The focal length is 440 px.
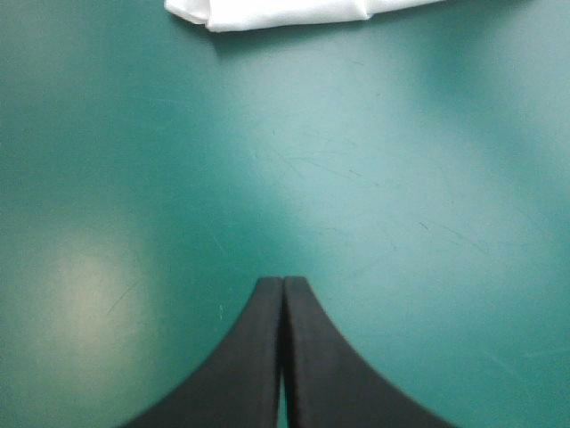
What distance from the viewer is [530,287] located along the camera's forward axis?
0.300 metres

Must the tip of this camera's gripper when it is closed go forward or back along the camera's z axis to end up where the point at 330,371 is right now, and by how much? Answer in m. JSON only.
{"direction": "back", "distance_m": 0.046}

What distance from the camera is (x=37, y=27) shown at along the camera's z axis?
0.972 ft

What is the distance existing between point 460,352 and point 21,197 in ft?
1.014

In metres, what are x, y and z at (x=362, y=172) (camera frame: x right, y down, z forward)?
(0.056, -0.013, 0.300)

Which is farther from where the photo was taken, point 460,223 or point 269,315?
point 460,223

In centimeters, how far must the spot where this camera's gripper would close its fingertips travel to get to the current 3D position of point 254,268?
17.9

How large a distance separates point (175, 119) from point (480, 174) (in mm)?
210

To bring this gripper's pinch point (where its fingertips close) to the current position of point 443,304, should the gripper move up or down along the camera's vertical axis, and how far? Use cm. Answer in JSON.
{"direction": "down", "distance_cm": 4.4}

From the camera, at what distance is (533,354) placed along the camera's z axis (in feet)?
0.974

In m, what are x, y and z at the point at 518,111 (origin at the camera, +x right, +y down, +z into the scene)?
(0.161, -0.055, 0.303)

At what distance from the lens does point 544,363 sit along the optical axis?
29.7cm

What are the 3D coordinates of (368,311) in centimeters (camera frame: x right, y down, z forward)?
(5.8, 8.0, 29.7)

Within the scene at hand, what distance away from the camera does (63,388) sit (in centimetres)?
28.9

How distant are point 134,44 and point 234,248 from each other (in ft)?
0.501

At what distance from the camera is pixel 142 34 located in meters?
0.298

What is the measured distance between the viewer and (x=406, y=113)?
301mm

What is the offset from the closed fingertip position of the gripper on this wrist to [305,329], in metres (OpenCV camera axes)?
(0.003, -0.004, -0.032)

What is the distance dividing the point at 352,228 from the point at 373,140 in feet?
0.203

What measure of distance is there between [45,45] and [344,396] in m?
0.311

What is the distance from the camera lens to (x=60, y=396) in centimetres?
28.9

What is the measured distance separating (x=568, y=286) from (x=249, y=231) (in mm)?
218

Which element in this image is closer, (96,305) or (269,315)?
(269,315)

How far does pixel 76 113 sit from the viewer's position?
29.6 cm
